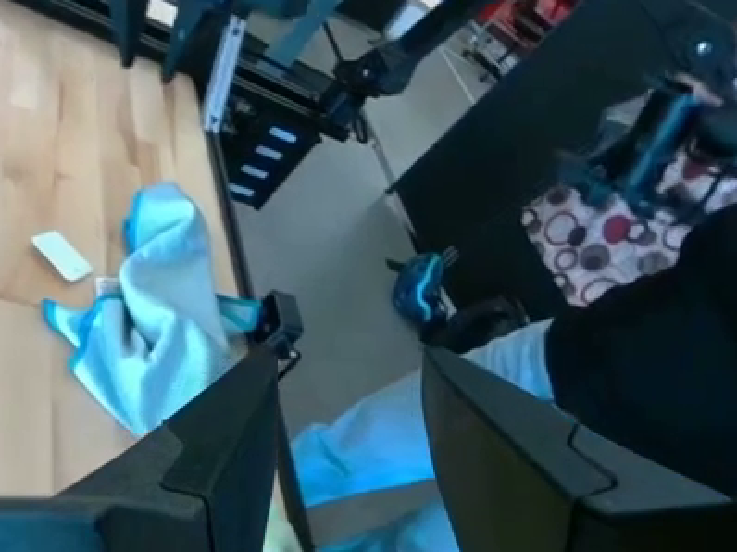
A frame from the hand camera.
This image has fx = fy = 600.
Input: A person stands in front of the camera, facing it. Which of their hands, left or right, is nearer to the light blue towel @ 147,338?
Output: right
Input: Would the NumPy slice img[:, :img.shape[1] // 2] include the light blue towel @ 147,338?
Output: yes
